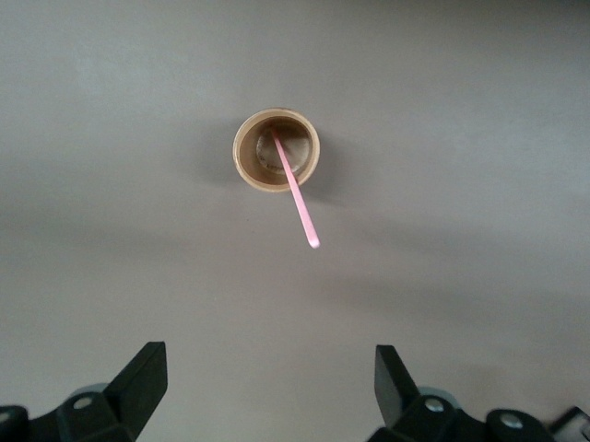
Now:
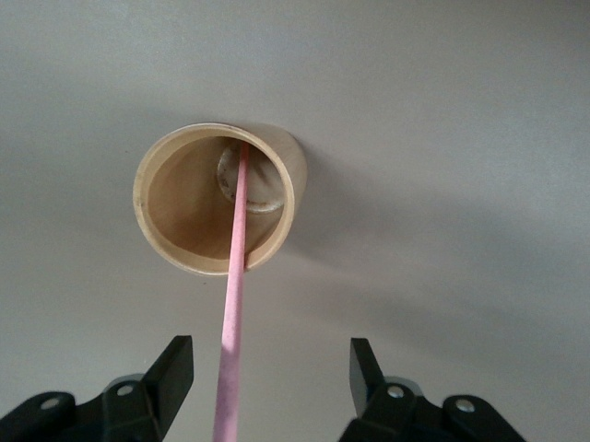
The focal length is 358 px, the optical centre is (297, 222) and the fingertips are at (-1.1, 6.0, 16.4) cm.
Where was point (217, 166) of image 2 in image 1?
[256, 147]
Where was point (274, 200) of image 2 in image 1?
[295, 164]
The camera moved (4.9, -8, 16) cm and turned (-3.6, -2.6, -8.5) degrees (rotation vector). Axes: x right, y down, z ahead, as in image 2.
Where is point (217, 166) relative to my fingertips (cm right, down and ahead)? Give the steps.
Match in image 1: (256, 147)
Lens distortion: small
Without the rotation = (256, 147) rotated by (3.6, 2.6, 8.5) degrees = (285, 119)
Shift in x = 285 − 217 = 68 px
Pixels from centre = 285 − 297 = -12 px
Depth = (focal length × move right − pixels from centre × move ahead) ÷ shift = (358 × 4.9 − (-12) × 16) ÷ 68 = (1754.2 − (-192)) ÷ 68 = 1946.2 ÷ 68 = 28.6 cm
Right of the camera = (x − centre x) × depth ÷ focal length = (217 − 297) × 28.6 ÷ 358 = -6.4 cm
Down from the camera = (y − centre y) × depth ÷ focal length = (166 − 222) × 28.6 ÷ 358 = -4.5 cm
Offset = (right, down, depth) − fingertips = (-6.4, -4.5, 28.6) − (-1.1, 6.0, 16.4) = (-5.3, -10.5, 12.2) cm
Between the fingers? no
